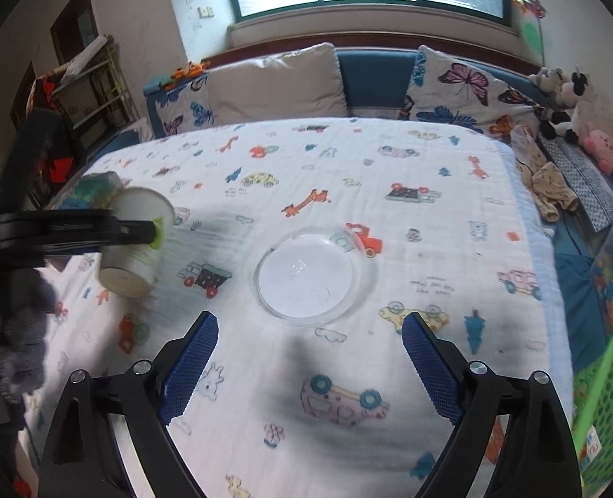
[request] How much further away from here is the white cartoon-print cloth at 390,194 than the cup at 130,266 in metres?
[reply] 0.082 m
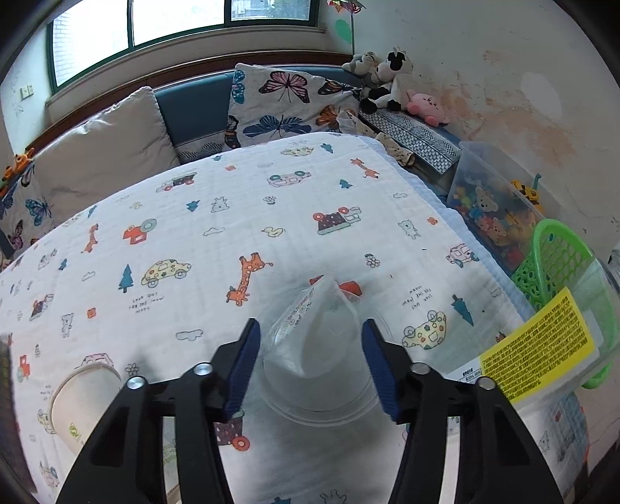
[request] How much further away from here is the cartoon-print blanket at 217,248 than the spot at pixel 364,366 in metres?
[reply] 0.054 m
